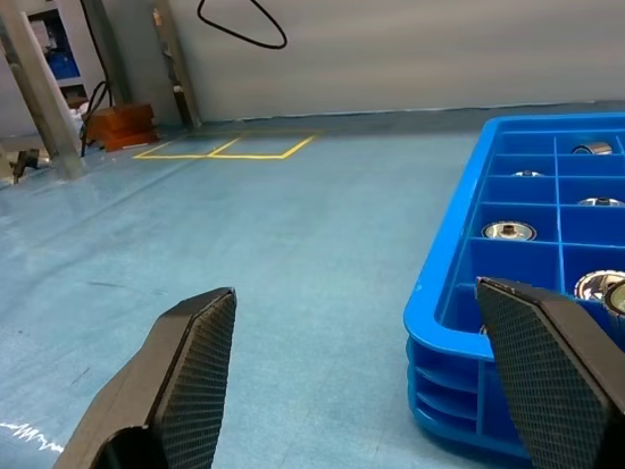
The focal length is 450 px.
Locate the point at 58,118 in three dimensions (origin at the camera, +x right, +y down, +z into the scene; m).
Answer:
(-0.441, -0.202, 0.775)

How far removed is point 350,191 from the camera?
54.2 centimetres

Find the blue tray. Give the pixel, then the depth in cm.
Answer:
(450, 301), 23.9 cm

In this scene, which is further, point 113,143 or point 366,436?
point 113,143

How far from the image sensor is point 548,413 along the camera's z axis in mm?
76

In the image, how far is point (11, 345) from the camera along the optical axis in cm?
35.7

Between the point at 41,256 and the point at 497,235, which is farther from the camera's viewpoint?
the point at 41,256

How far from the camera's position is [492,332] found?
0.332ft

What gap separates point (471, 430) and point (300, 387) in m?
0.11

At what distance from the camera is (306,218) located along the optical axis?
48.9 cm

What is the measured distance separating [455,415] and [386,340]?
0.10 meters

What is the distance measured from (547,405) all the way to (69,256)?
512 millimetres

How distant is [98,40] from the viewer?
101.7 centimetres

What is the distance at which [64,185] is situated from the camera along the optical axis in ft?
2.43

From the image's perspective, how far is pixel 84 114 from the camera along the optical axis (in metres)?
0.96

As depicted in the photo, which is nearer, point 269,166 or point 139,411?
point 139,411

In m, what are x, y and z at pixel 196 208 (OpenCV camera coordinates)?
(-0.145, -0.032, 0.560)

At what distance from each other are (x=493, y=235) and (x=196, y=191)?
422mm
